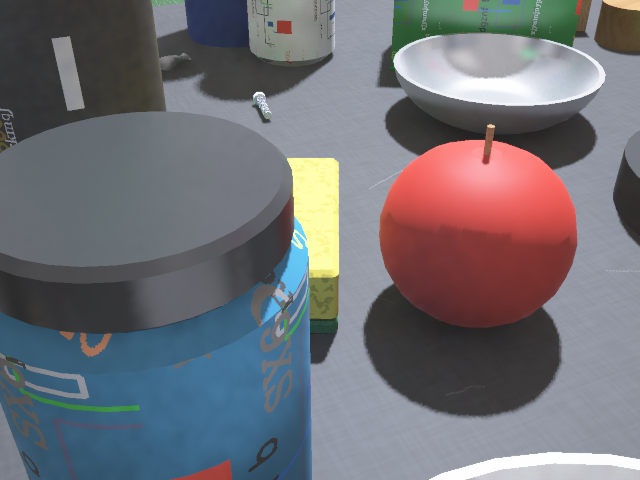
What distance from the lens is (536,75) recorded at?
0.438 m

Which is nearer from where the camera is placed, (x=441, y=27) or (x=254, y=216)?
(x=254, y=216)

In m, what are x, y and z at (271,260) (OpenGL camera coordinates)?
(-0.009, -0.004, -0.135)

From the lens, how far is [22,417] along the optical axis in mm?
139

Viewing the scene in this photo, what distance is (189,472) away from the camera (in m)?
0.142

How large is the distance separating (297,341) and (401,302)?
128 mm

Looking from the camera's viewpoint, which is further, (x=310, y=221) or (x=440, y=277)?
(x=310, y=221)

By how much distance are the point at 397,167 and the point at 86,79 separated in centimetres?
17.1

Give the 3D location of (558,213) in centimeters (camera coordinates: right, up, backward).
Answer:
(7.8, 0.9, -22.7)

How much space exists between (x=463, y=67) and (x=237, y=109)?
14.9cm

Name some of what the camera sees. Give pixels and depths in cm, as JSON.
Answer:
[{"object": "bolt", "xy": [262, 104], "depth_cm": 41.8}, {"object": "bowl", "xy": [497, 79], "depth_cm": 44.7}]

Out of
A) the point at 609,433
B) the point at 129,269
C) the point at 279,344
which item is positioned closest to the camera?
the point at 129,269

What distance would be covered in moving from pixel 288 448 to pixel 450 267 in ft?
0.294

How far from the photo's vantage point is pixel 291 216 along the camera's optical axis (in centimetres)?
14.3

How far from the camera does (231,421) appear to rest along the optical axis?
0.460 feet

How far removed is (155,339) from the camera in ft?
0.411

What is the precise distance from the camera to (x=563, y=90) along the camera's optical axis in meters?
0.419

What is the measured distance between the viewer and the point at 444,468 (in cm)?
20.8
